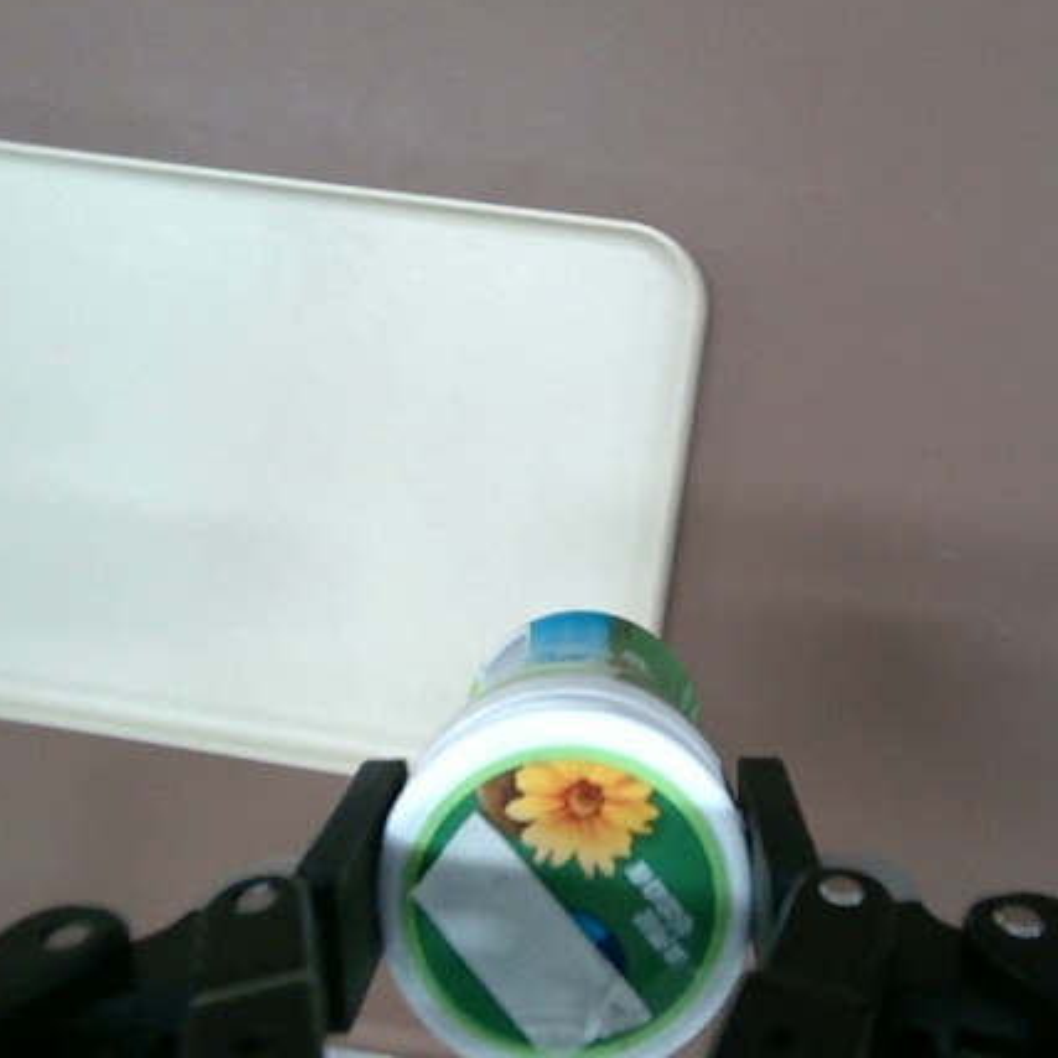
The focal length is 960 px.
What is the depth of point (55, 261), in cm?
42.8
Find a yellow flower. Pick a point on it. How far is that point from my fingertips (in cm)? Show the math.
Where the fingertips would meet: at (575, 793), depth ≈ 15.5 cm
Yellow flower: at (583, 808), depth ≈ 13.2 cm
Ahead = object depth - fingertip depth = 13.2 - 15.5 = -2.3 cm
Right of the fingertips ≈ 0.2 cm
Down from the fingertips ≈ -0.6 cm
Straight-line distance = √(ahead² + right² + down²) = √((-2.3)² + 0.2² + (-0.6)²) = 2.4 cm
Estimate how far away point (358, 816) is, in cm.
12.6
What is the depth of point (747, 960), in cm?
14.1
